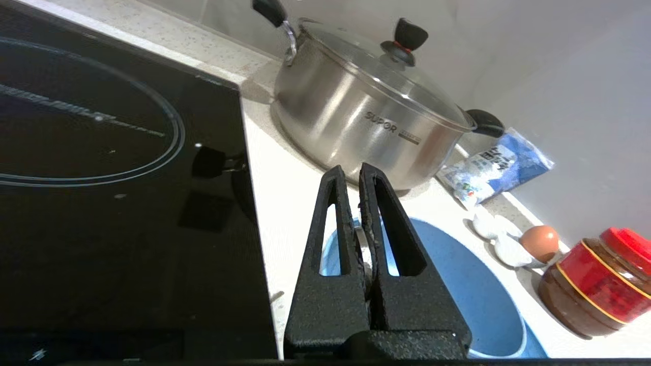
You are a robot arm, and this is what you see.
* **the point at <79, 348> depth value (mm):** 142
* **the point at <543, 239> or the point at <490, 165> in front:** point at <543, 239>
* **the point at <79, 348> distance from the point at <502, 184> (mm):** 585
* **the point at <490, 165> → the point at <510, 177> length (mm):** 41
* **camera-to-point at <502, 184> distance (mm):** 556
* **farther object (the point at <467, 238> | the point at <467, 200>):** point at <467, 200>
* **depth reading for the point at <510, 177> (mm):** 555
